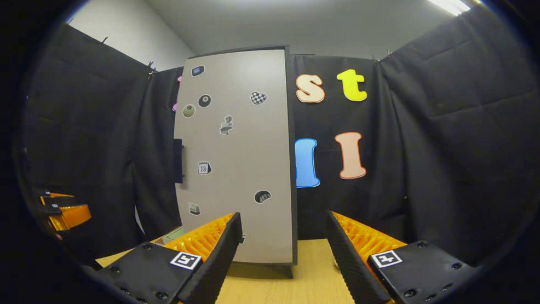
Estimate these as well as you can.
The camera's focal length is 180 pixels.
Now find how far point <151, 78> is from point <387, 131>. (in centimeters) Reply in plain English.
Answer:
It comes to 160.1 cm.
Could you tell me how far apart point <343, 67> and point <309, 128> really are? (in centimeters) Reply in plain English.
Answer:
I'd say 59.1 cm.
What's the range from the camera to point <343, 67>? (in centimeters) Reply in plain English.
Answer:
Looks like 101.9 cm.
